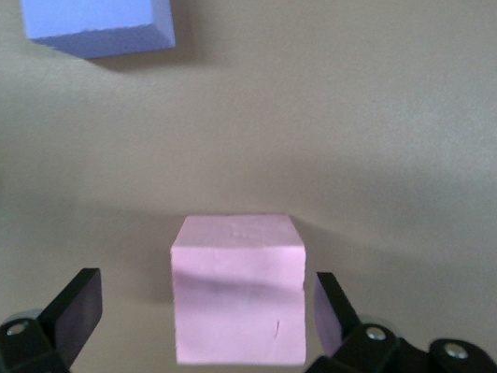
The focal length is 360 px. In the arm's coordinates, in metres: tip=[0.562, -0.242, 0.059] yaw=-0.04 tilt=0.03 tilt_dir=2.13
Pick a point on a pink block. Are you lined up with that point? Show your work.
Pink block: pixel (239, 287)
Going straight down, the gripper lands at: (208, 287)
Error right in the picture: about 0.015 m
Error up in the picture: about 0.000 m
Picture right, in the arm's axes = (cos(yaw), sin(yaw)) = (cos(-0.04), sin(-0.04)) = (0.999, -0.040)
Picture up, in the arm's axes = (-sin(yaw), cos(yaw)) = (0.040, 0.999)
Move = error right * picture right + error up * picture up = 0.015 * (0.999, -0.040) + 0.000 * (0.040, 0.999) = (0.015, -0.001) m
New position = tip + move = (0.562, -0.242) + (0.015, -0.001) = (0.577, -0.243) m
Distance to move = sqrt(0.015^2 + (-0.001)^2) = 0.015 m
Lined up (within 0.02 m)? 0.015 < 0.02, so yes
